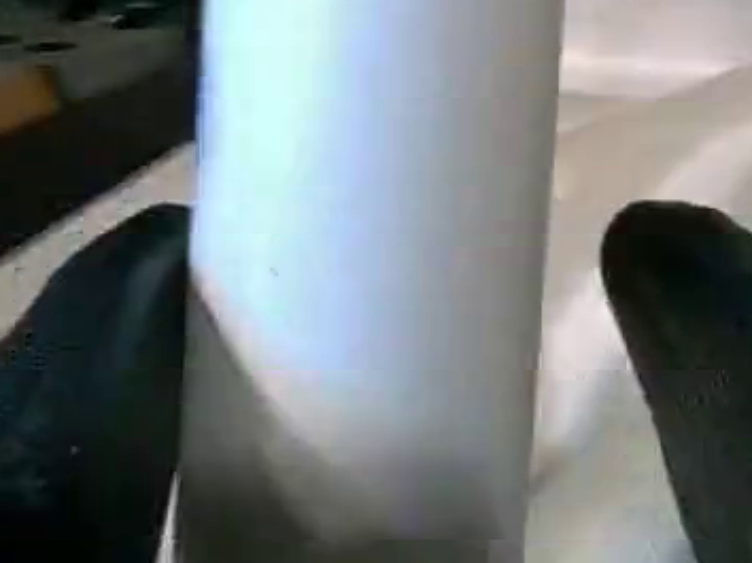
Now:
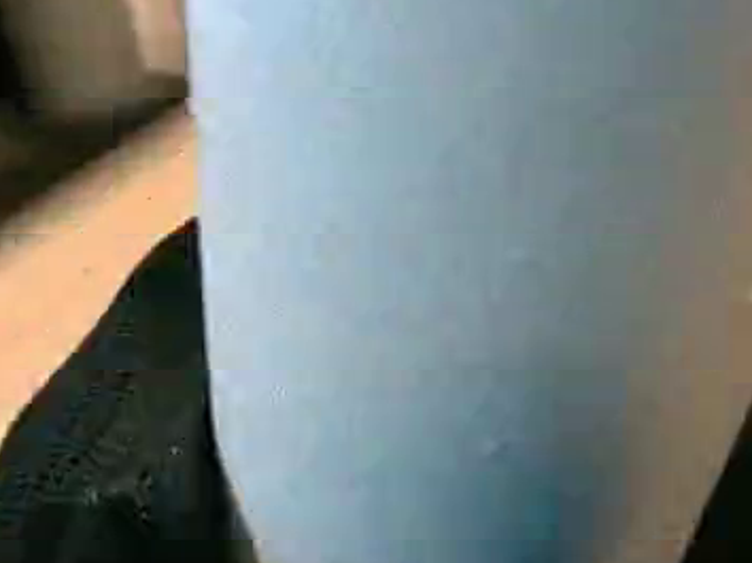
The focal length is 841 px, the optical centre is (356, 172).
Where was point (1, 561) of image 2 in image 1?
on the gripper
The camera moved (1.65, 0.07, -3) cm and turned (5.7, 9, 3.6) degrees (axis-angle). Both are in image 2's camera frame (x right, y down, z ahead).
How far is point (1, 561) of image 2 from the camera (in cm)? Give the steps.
In image 1: it moves with the camera, so can't triangulate
Depth ≈ 6.0 cm
